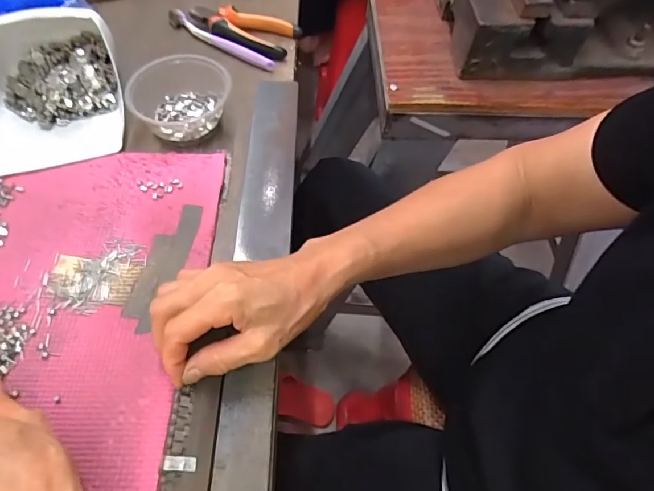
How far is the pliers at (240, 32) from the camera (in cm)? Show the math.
Edges: (189, 10), (287, 53)
True span parallel to the image plane ~ 14.0 cm
Apparent span = sqrt((287 - 189)**2 + (53 - 10)**2) = 107 px
Focal length ~ 440 px
Depth = focal length * true span / apparent span = 440 * 14.0 / 107 = 57.6 cm
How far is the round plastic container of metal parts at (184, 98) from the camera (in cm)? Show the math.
Edges: (124, 92), (230, 92)
True span parallel to the image plane ~ 11.4 cm
Apparent span = 230 - 124 = 106 px
Depth = focal length * true span / apparent span = 440 * 11.4 / 106 = 47.3 cm
